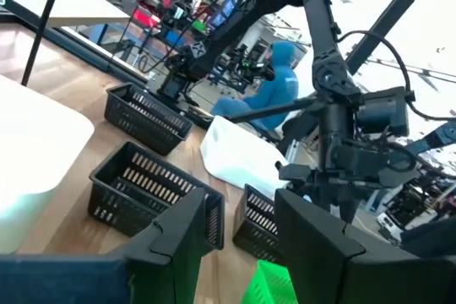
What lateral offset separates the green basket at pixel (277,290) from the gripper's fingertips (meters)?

Best guess: 0.058 meters to the right.

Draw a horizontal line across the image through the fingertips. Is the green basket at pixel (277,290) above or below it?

The green basket at pixel (277,290) appears below the fingertips in the image.

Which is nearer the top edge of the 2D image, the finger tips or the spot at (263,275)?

The finger tips are closer to the top edge than the spot at (263,275).

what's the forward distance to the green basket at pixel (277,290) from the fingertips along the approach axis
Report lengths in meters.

Roughly 0.155 meters.

